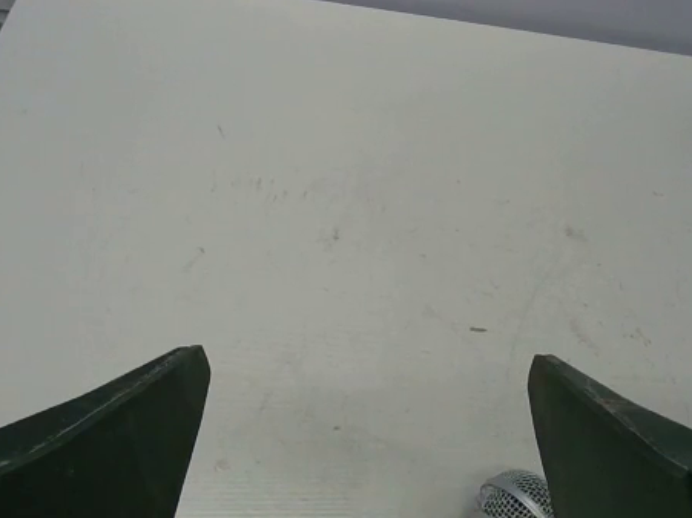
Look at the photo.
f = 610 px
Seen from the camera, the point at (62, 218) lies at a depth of 43.5 cm.
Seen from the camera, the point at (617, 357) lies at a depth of 41.9 cm.
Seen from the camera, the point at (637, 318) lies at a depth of 44.1 cm.
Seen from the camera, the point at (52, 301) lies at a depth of 39.9 cm.
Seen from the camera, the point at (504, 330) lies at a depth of 42.2 cm.
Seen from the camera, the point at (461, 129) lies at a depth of 53.1 cm.
